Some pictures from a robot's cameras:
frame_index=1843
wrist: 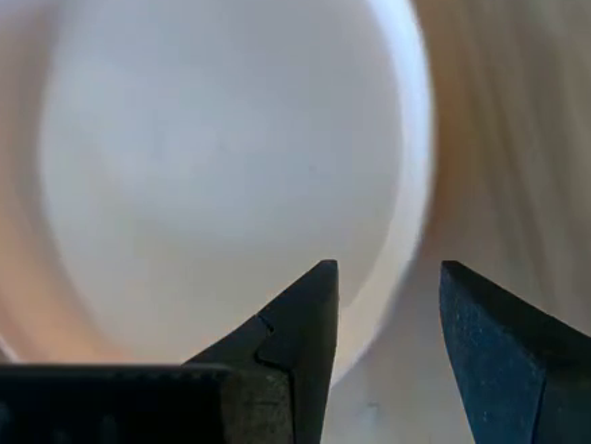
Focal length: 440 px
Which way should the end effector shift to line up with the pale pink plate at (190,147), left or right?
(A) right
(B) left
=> B
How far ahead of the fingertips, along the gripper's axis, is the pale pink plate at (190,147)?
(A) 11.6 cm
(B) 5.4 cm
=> B
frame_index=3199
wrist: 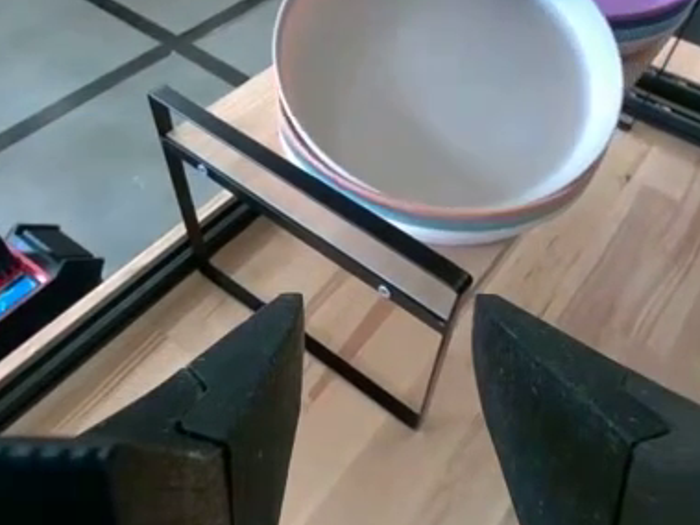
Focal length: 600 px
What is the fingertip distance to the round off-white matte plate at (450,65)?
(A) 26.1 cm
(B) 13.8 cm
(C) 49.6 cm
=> A
